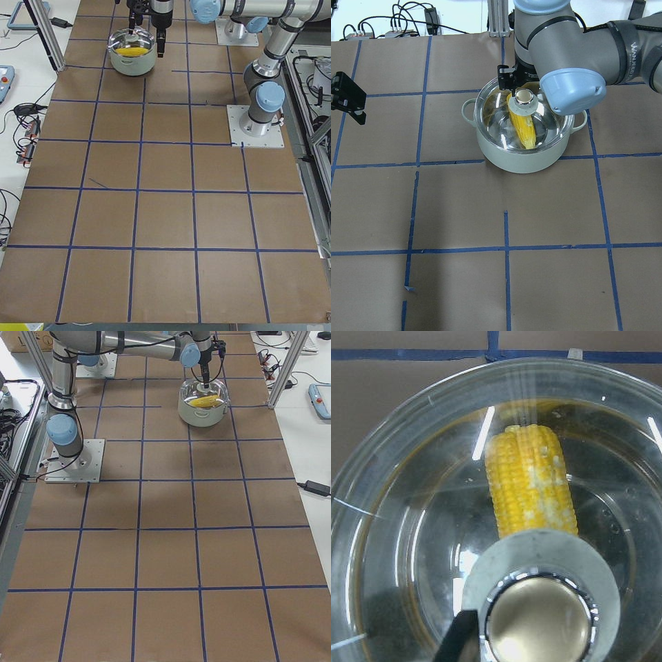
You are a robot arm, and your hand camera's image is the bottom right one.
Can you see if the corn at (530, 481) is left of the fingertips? yes
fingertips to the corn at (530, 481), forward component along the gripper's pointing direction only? ~10.0 cm
